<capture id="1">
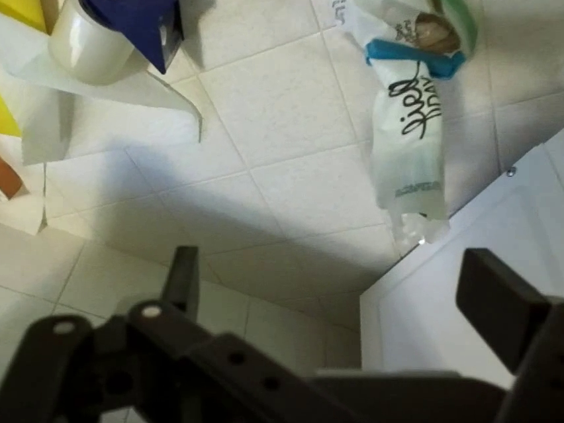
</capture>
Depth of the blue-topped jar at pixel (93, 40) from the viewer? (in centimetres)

Approximately 33.4cm.

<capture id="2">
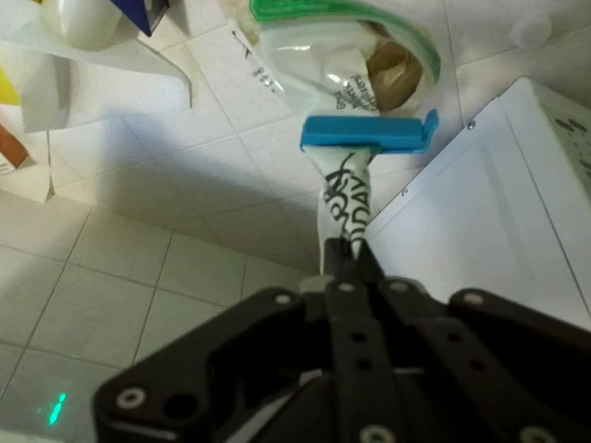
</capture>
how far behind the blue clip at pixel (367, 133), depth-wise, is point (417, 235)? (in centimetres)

I'd say 28.6cm.

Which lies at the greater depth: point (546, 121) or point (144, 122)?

Point (144, 122) is further.

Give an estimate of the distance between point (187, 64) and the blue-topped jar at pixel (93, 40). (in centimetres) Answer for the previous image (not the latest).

Looks like 8.6cm.

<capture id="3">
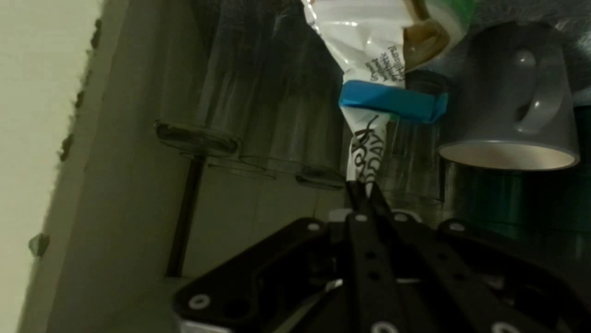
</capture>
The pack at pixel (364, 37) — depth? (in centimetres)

Close to 15.8cm.

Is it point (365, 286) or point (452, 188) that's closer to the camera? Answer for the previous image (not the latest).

Point (365, 286).

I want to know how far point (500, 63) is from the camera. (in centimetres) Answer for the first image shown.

It's 38.2cm away.

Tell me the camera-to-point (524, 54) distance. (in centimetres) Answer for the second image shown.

40.2cm from the camera.

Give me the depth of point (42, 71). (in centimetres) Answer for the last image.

13.1cm from the camera.

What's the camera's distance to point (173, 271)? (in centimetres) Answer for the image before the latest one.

57.9cm.

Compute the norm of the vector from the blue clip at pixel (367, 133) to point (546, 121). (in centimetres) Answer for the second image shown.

Just about 24.7cm.

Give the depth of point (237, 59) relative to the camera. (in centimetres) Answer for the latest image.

Close to 27.2cm.

